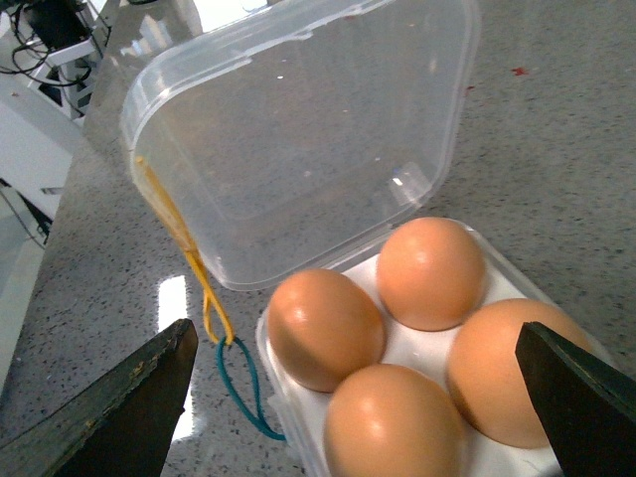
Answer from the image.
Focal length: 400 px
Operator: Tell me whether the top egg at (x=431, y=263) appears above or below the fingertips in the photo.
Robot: above
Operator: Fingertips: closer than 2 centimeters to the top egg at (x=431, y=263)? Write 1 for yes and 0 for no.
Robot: 0
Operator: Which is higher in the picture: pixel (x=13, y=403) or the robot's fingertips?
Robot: the robot's fingertips
